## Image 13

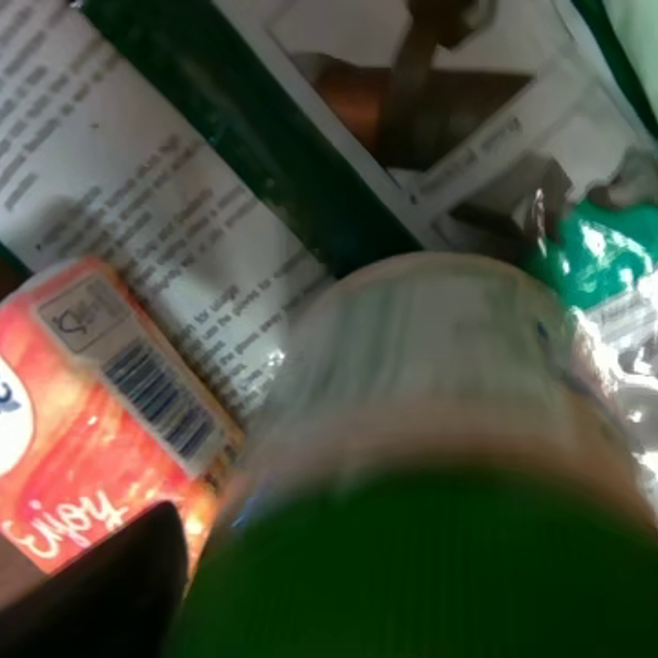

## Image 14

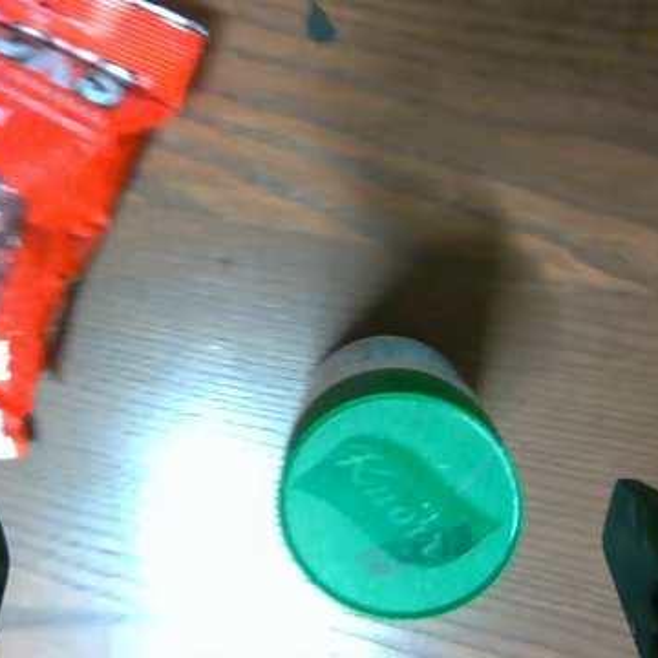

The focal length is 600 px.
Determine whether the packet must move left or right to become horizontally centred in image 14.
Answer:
Right
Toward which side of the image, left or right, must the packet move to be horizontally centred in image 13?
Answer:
Right
